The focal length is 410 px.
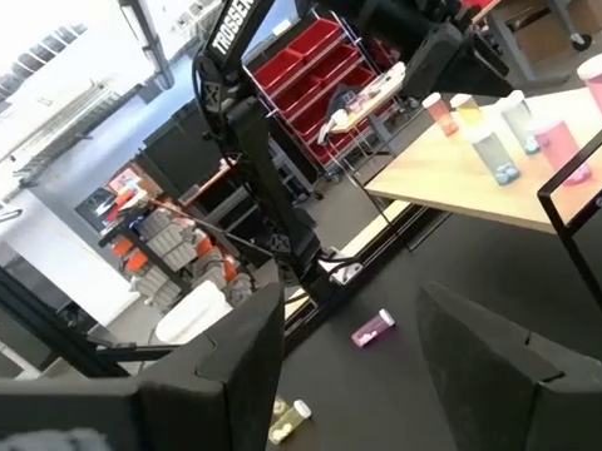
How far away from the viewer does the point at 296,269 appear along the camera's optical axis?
719 mm

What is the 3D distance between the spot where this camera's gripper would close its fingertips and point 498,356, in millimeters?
47

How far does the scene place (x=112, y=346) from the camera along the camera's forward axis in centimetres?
66.5

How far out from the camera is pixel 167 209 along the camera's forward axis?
284.7 centimetres

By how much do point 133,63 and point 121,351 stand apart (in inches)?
168.65

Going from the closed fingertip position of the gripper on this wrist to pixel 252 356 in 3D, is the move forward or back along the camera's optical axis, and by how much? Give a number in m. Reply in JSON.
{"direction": "back", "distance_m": 0.038}

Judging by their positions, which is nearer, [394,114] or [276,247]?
[276,247]

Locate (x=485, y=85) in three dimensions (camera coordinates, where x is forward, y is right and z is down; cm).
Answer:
(35.8, 16.6, -12.5)

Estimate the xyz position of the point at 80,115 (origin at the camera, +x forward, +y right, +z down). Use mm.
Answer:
(4166, -2245, -1119)

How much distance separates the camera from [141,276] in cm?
261.9

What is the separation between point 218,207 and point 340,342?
3334 mm

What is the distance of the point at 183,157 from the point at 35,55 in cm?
146.6

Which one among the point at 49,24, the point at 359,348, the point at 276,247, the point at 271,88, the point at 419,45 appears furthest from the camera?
the point at 271,88

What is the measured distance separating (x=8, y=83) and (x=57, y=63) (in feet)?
1.418

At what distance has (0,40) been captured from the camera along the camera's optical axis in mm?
3285

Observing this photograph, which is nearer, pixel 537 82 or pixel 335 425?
pixel 335 425

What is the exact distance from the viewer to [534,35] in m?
3.238

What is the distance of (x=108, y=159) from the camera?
4499 millimetres

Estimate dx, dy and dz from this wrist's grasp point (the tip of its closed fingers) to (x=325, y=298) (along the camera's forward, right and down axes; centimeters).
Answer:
(63.2, 3.2, 11.5)

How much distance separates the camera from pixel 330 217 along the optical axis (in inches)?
149.22

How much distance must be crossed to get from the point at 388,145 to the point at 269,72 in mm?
1819

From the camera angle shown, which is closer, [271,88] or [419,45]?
[419,45]

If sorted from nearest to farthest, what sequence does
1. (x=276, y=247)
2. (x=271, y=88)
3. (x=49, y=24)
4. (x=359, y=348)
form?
(x=359, y=348)
(x=276, y=247)
(x=49, y=24)
(x=271, y=88)

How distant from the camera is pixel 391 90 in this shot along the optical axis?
2.586 m

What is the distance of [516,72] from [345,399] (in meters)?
3.437

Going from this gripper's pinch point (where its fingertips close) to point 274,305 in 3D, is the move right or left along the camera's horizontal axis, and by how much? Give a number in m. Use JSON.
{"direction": "left", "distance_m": 0.019}

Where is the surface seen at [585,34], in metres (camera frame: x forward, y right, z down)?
(3.010, 2.157, -1.453)
